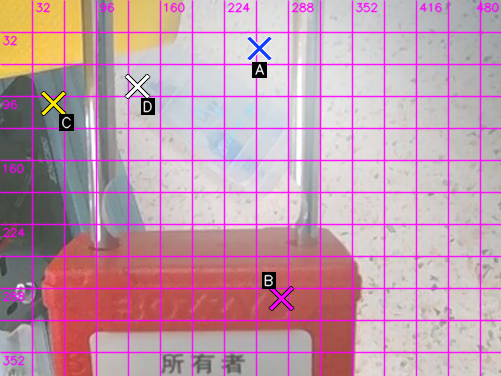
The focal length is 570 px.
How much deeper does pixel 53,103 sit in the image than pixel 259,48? 101 millimeters.
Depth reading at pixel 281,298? 67 millimeters.
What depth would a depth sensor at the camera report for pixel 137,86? 334 millimeters.
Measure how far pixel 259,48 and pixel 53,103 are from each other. 181 millimeters.
